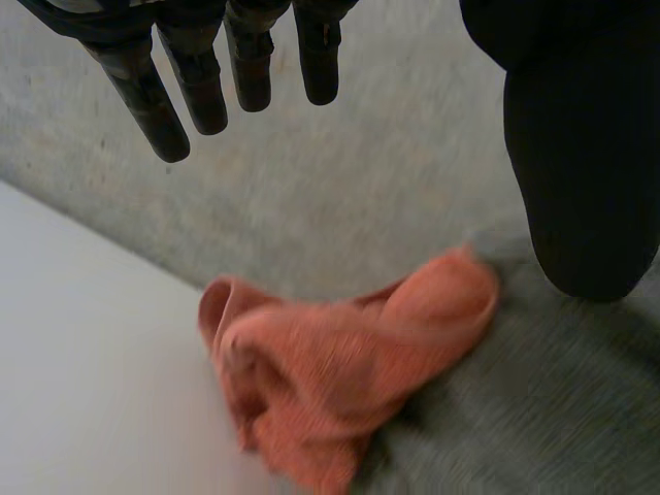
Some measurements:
Q: What's the distance from my viewpoint to the spot at (162, 377)?
A: 364 millimeters
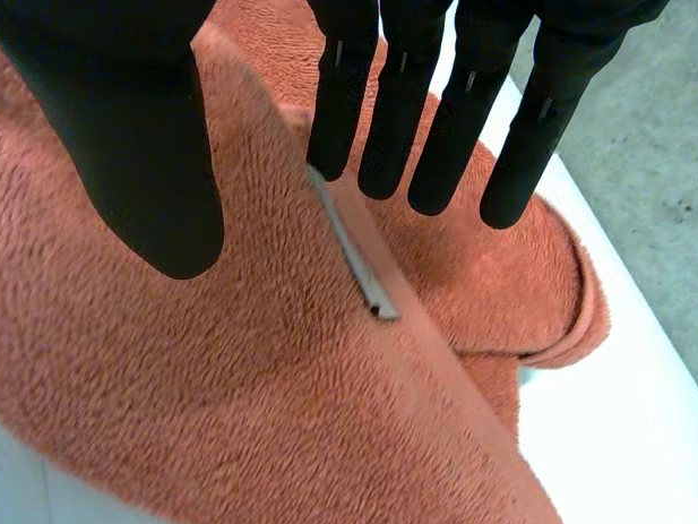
Q: What's the distance from my viewpoint to the spot at (638, 260)?
A: 487 millimeters
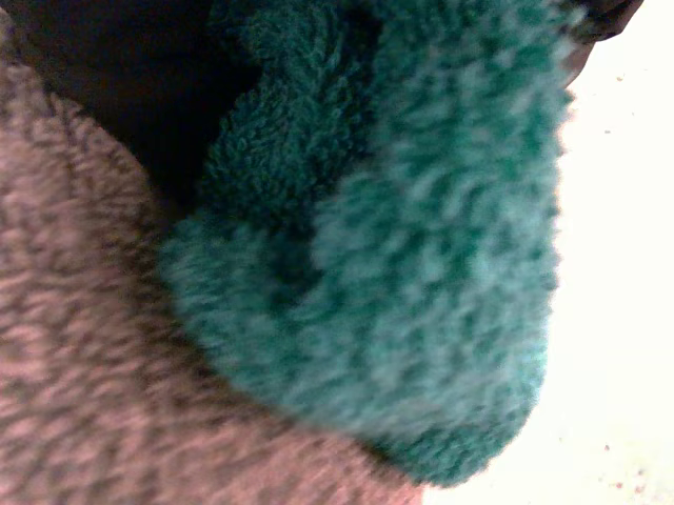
Q: What's the distance from my viewpoint to the spot at (501, 488)?
A: 457 millimeters
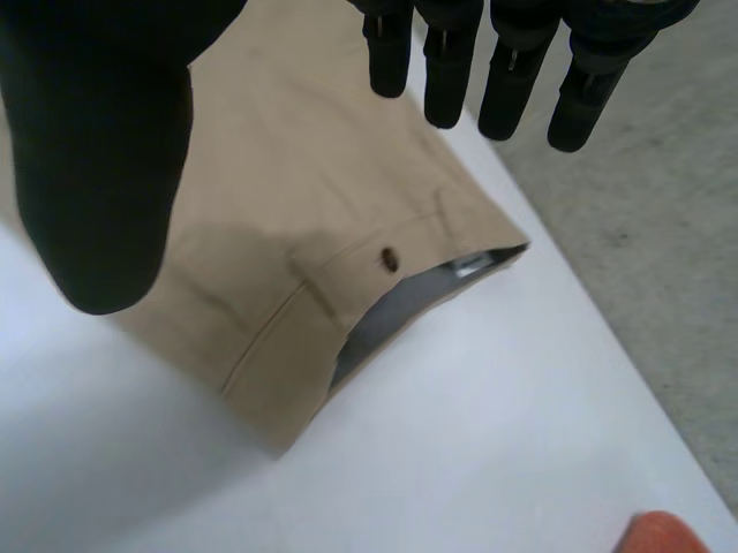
Q: What's the distance from my viewpoint to the spot at (464, 295)?
A: 390 millimeters
